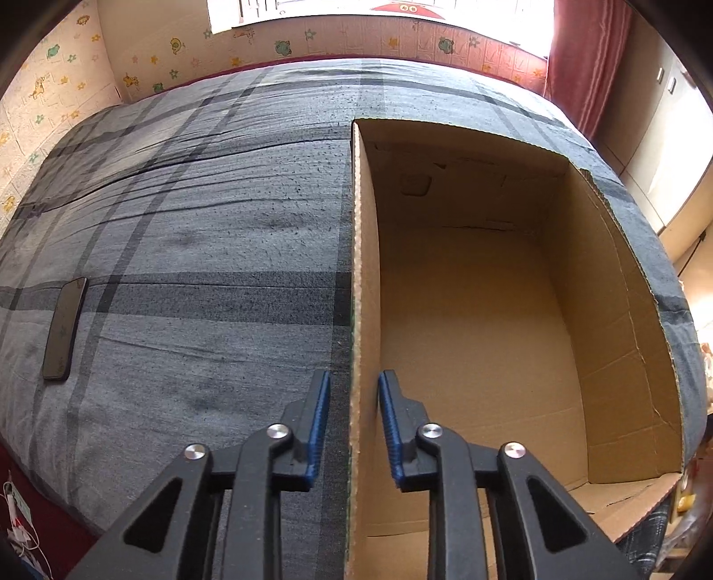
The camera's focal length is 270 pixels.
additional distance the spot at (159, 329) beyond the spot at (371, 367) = 0.103m.
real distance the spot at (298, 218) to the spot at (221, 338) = 0.148m.
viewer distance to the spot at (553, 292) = 0.233m.
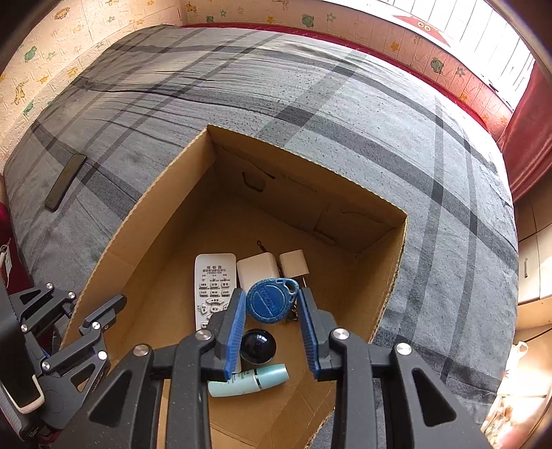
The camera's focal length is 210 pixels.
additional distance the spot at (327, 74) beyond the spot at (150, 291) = 0.192m.
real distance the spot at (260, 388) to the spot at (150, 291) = 0.174m.
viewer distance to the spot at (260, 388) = 0.178m.
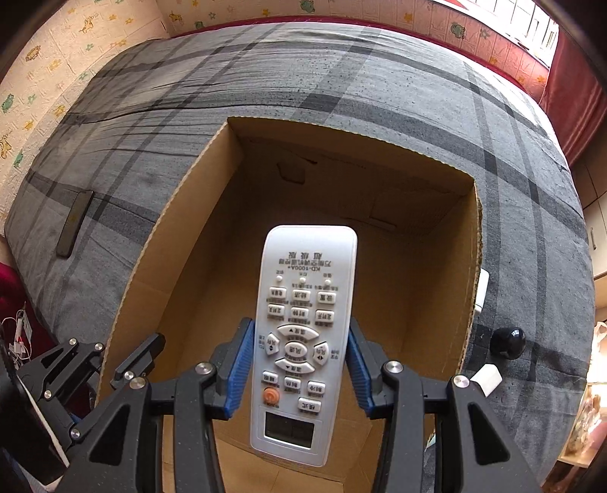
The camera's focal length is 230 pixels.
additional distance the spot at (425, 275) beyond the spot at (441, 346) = 0.076m.
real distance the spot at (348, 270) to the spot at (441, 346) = 0.091m.
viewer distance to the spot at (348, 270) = 0.109m.
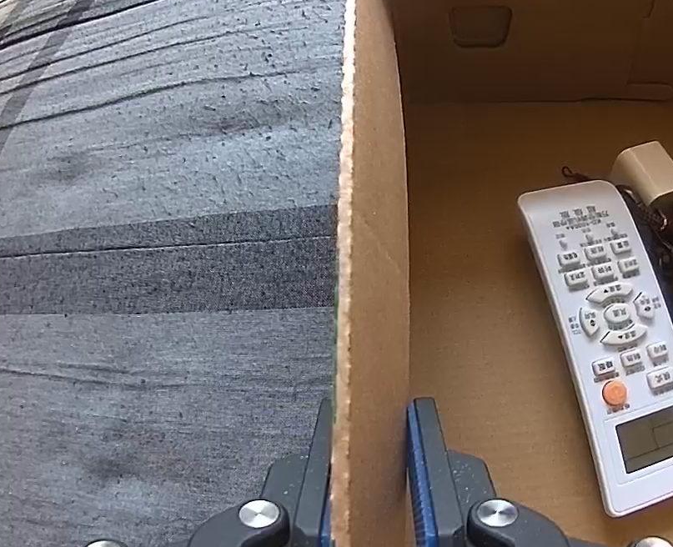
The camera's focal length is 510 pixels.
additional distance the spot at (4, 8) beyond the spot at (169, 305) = 0.223m.
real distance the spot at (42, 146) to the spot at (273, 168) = 0.189m.
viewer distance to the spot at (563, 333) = 0.174m.
